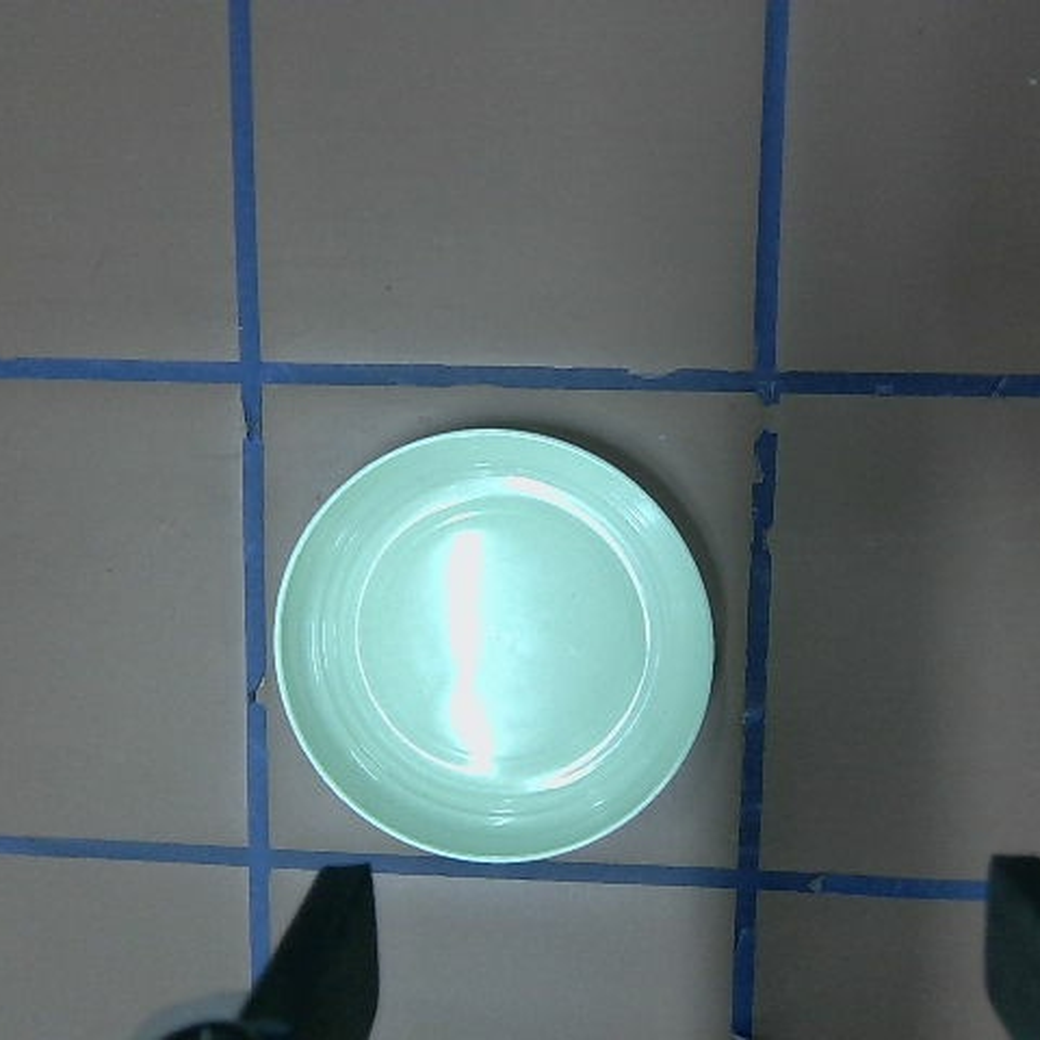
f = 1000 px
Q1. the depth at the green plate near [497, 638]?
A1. ~48.1 cm

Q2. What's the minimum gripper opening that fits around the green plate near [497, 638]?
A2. ~20.7 cm

